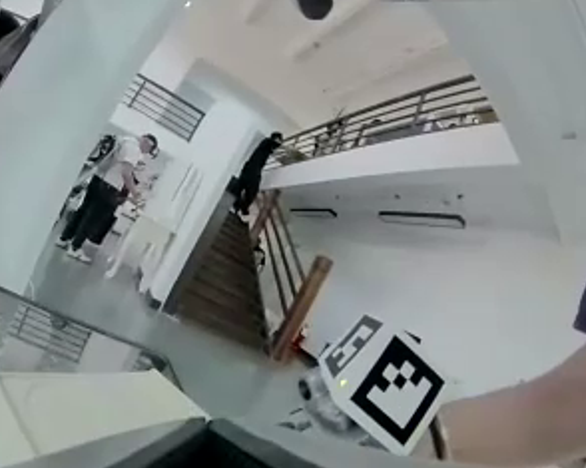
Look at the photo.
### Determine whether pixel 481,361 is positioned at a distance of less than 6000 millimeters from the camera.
Yep.

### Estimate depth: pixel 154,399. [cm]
~30.3 centimeters.

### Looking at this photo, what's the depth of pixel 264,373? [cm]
~282.9 centimeters.

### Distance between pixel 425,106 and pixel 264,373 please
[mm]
~3919 millimeters.

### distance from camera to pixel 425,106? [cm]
~401.2 centimeters.

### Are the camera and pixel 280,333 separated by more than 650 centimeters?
Nope.

